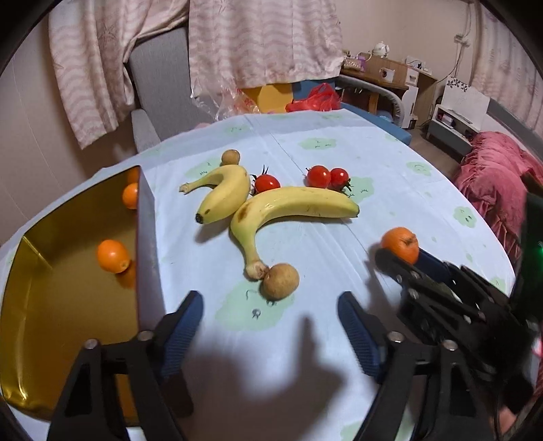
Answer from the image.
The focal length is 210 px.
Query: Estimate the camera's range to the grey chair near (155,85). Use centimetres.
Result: Depth: 60.8 cm.
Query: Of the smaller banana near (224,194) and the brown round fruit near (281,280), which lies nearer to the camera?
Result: That's the brown round fruit.
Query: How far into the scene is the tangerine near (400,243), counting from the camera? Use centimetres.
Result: The camera is 15.3 cm from the tangerine near (400,243).
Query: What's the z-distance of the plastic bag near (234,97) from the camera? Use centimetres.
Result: The plastic bag near (234,97) sits about 56.0 cm away.
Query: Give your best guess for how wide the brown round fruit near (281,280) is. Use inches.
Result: Looks like 1.3 in.
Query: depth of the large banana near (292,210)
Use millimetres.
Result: That's 205 mm.
